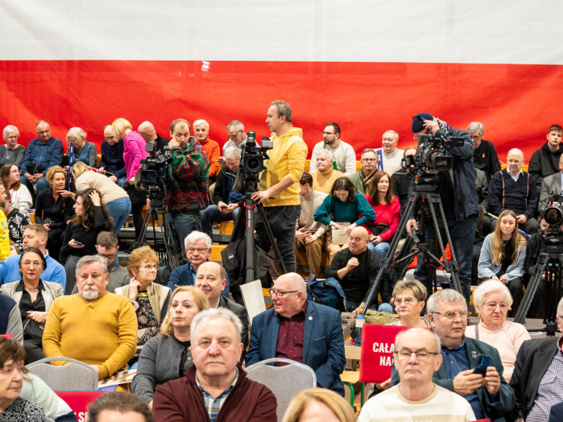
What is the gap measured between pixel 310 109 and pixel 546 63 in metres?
2.33

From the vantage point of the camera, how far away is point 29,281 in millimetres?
5172

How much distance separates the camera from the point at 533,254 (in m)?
6.02

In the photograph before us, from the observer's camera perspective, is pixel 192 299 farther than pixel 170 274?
No

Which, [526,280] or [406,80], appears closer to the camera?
[526,280]

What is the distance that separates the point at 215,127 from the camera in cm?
878

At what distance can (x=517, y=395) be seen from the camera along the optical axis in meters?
3.57

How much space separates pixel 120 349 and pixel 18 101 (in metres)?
5.48

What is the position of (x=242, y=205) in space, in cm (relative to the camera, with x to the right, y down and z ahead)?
(-28, -4, 610)

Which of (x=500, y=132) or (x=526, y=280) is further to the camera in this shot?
(x=500, y=132)

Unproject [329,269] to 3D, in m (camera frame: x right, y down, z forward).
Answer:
(0.35, 0.43, 6.19)

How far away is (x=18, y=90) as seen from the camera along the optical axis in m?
9.20

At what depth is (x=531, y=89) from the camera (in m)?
8.05

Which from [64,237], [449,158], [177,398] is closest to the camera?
[177,398]

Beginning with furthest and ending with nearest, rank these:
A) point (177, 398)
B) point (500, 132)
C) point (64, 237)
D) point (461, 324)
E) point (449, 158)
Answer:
point (500, 132)
point (64, 237)
point (449, 158)
point (461, 324)
point (177, 398)

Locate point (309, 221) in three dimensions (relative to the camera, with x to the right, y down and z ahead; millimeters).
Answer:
(236, 91, 7099)

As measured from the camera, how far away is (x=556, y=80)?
800 cm

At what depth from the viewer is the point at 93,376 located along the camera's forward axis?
11.8ft

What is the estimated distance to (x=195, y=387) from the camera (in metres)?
2.88

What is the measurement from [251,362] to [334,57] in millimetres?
4900

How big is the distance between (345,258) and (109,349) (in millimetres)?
2173

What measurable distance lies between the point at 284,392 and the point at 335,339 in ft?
2.22

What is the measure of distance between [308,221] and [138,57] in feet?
9.77
